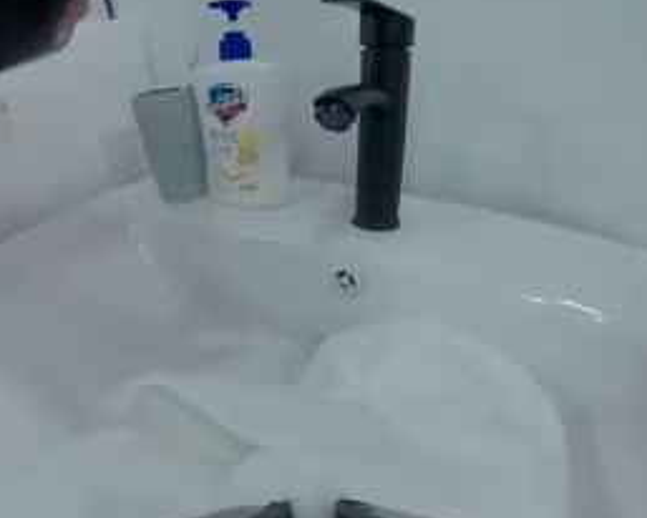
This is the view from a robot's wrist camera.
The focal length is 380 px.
* **closest to lens, the spot at [124, 348] or the spot at [174, 328]:** the spot at [124, 348]
* **depth at the spot at [21, 28]:** 5.3 inches
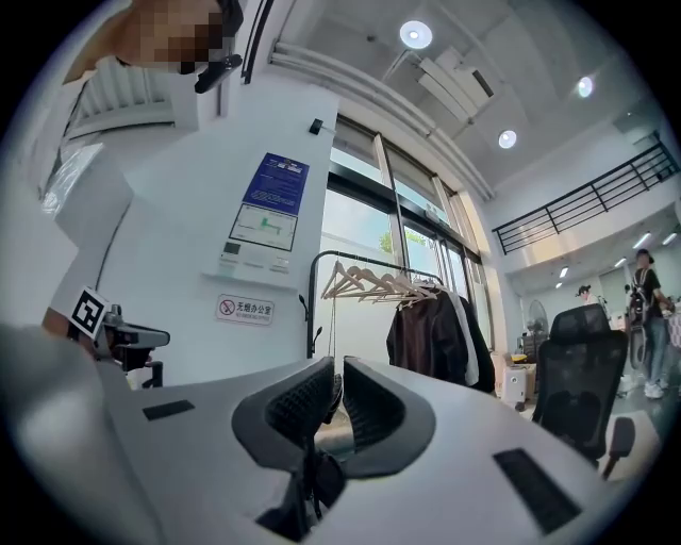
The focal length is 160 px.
* **closest to lens, the spot at [464, 374] or the spot at [472, 342]:** the spot at [464, 374]
* **depth at the spot at [358, 263]:** 35.0 inches
